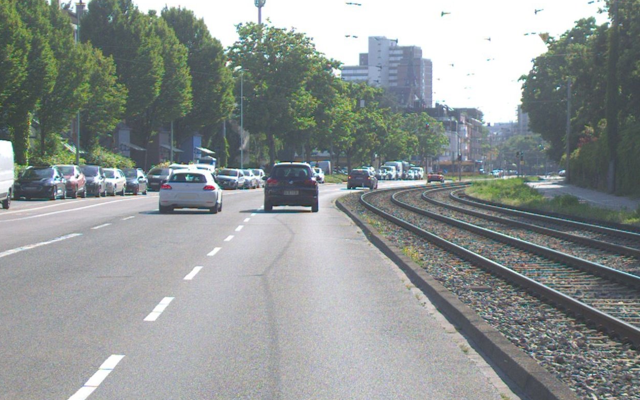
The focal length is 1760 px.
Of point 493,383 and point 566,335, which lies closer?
point 493,383

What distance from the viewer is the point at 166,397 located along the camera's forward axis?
1180 centimetres

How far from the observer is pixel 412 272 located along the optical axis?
2528 centimetres

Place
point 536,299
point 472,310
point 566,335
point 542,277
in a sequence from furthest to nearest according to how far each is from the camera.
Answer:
point 542,277 → point 536,299 → point 472,310 → point 566,335

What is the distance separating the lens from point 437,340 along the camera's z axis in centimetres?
1570

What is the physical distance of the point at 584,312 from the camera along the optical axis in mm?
18941

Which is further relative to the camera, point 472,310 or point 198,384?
point 472,310

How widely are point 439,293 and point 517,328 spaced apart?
4.85m

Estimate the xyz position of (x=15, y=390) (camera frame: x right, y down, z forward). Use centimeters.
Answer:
(-203, 126, 1177)

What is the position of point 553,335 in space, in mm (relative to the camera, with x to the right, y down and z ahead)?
(2098, 1206, 15831)

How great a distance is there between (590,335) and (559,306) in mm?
3428

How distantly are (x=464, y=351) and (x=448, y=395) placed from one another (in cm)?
292

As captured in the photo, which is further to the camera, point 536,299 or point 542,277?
point 542,277

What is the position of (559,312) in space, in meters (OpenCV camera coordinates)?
(2.62, 1.22, 19.31)

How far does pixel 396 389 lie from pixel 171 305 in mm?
6816

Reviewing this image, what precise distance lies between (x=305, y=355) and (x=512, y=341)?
67.5 inches

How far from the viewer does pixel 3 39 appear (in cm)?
7854

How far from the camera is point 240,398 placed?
11703mm

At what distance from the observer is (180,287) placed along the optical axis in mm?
21389

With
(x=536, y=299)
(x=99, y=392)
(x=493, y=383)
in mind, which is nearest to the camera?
(x=99, y=392)

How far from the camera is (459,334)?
16.3 meters

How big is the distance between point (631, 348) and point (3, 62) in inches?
2587

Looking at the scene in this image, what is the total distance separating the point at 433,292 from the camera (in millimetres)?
21530
